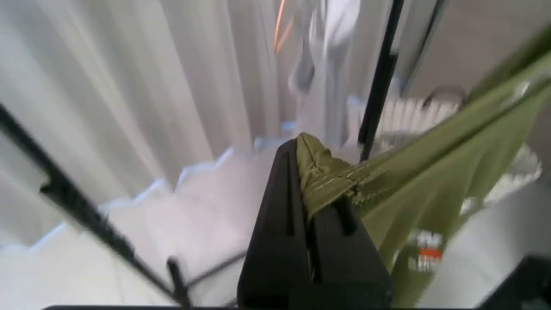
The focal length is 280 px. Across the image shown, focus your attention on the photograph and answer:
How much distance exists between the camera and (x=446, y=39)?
1.389 metres

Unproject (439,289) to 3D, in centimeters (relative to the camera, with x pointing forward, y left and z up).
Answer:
(97.9, -58.9, -47.4)

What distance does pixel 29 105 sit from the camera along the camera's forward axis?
857 mm

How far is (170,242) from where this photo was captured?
114.4 centimetres

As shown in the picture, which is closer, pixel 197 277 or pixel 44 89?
pixel 44 89

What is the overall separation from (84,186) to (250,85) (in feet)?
2.623

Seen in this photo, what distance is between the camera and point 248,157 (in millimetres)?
1431

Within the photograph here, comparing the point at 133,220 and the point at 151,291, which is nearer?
the point at 151,291

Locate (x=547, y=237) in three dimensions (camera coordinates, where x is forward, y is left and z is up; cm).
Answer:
(109.7, -108.7, -32.3)

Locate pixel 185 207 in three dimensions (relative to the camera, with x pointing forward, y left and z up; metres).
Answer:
(1.256, 0.393, -0.230)

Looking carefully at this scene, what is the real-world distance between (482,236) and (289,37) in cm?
113.6

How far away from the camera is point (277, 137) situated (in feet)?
4.889

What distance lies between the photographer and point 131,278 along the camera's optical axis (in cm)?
104.7

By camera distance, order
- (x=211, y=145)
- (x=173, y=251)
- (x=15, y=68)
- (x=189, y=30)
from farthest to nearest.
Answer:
(x=211, y=145) → (x=173, y=251) → (x=189, y=30) → (x=15, y=68)

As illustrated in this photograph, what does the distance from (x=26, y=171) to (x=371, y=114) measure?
3.726 ft

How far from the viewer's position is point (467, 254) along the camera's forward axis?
1.059 m

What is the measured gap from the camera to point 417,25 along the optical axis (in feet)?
5.073

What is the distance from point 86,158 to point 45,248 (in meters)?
0.442

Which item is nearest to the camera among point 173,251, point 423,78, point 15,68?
point 15,68

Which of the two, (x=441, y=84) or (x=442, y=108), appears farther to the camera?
(x=441, y=84)

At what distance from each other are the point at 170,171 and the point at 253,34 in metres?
0.694

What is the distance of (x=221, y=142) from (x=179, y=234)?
0.464 metres

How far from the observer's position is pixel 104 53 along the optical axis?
854mm
